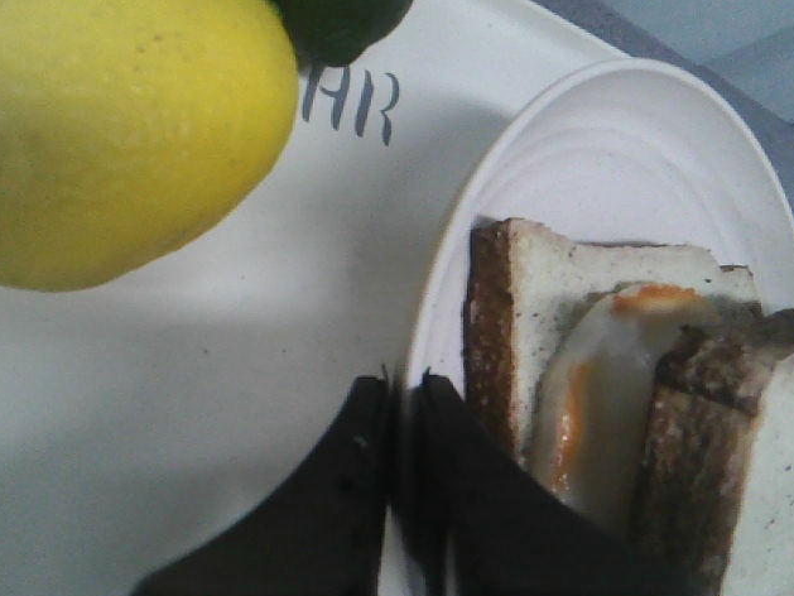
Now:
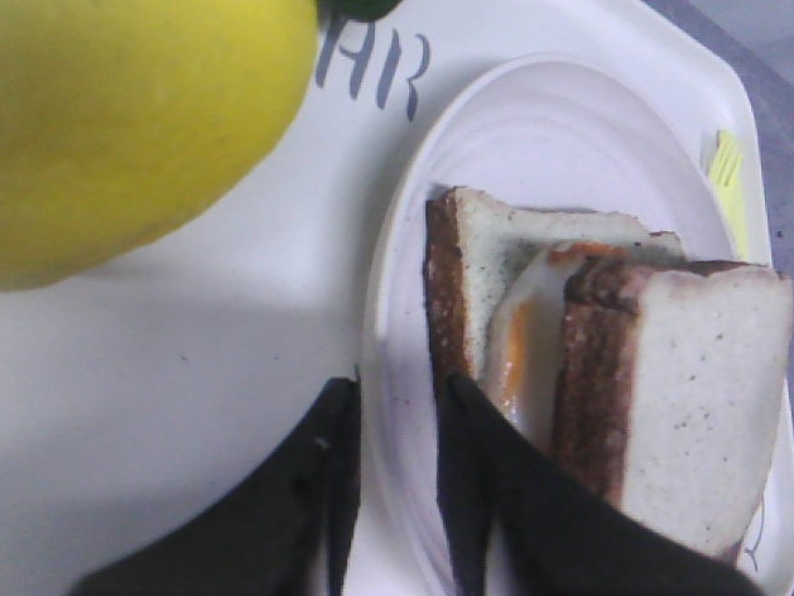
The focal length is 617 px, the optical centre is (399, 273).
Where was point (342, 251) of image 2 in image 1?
[334, 258]
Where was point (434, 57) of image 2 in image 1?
[404, 90]
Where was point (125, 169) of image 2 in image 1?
[162, 188]
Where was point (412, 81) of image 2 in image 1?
[385, 112]
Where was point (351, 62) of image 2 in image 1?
[331, 99]
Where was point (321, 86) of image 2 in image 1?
[307, 120]
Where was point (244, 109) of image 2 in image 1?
[247, 138]
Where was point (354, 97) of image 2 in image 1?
[335, 128]
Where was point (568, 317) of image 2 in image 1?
moved
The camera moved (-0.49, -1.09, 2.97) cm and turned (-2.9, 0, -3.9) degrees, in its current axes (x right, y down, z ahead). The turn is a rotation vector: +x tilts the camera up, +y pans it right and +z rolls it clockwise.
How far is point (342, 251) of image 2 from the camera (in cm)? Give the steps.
Match in image 1: (334, 258)
Lens distortion: small
Without the rotation = (334, 258) rotated by (2.9, 0, 3.9) degrees = (336, 222)
Disparity in y = 222 - 251 = -29 px
Pixels from centre = 222 - 273 = -51 px
Depth = (focal length * move down - pixels from centre * move ahead) / disparity = (617 * (-1.09) - (-51) * 2.97) / (-29) = (-672.53 - (-151.47)) / (-29) = -521.06 / (-29) = 18.0 cm
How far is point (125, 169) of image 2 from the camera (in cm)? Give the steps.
Match in image 1: (162, 188)
Lens distortion: small
Without the rotation = (162, 188) rotated by (2.9, 0, 3.9) degrees = (167, 140)
Disparity in x = 167 - 125 = 42 px
Pixels from centre = 167 - 399 = -232 px
Depth = (focal length * move right - pixels from centre * move ahead) / disparity = (617 * (-0.49) - (-232) * 2.97) / 42 = (-302.33 - (-689.04)) / 42 = 386.71 / 42 = 9.2 cm
